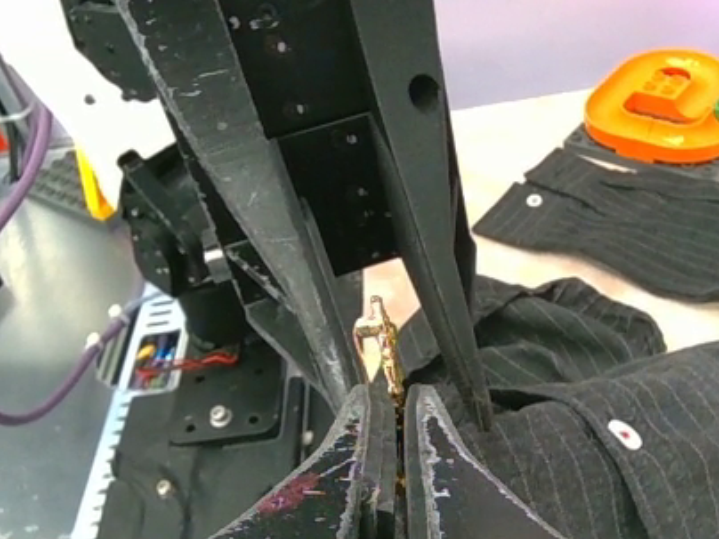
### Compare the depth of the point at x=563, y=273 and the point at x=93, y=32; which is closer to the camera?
the point at x=93, y=32

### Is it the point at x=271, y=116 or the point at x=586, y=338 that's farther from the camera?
the point at x=586, y=338

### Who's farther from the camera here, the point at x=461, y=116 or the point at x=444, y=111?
the point at x=461, y=116

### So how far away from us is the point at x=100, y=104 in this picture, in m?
0.442 m

